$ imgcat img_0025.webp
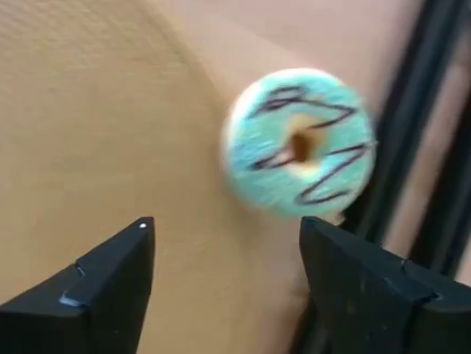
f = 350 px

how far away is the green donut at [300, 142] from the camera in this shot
About 21cm.
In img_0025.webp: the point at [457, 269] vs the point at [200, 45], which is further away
The point at [457, 269] is the more distant one.
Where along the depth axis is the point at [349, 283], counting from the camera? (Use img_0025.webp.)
I'd say 8cm.
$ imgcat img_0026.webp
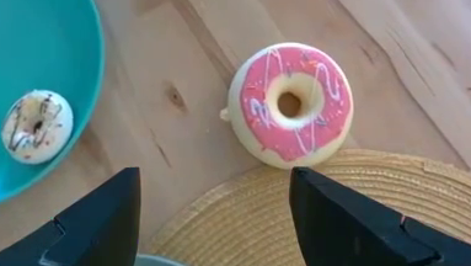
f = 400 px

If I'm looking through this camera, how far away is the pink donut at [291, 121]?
I'd estimate 27cm.
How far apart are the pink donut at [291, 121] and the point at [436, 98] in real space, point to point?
That's roughly 12cm.
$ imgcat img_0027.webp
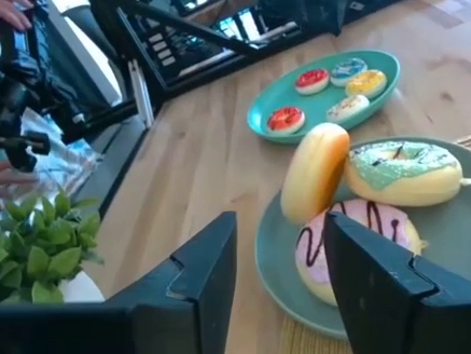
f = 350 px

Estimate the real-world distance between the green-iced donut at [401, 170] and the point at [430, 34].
Best guess: 36cm.
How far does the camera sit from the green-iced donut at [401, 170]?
It's about 23cm away.
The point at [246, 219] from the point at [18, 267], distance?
Around 19cm.
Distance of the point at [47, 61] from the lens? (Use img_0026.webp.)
It's about 27cm away.
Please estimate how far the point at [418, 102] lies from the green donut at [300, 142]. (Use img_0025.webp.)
Best guess: 10cm.
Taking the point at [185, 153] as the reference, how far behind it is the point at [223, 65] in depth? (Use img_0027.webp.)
My estimate is 21cm.
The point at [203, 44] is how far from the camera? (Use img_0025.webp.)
It's about 21cm away.
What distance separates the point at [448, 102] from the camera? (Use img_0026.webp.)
About 31cm from the camera.
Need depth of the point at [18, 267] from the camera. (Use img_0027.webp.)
24cm or so.
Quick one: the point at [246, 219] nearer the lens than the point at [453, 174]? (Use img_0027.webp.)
No
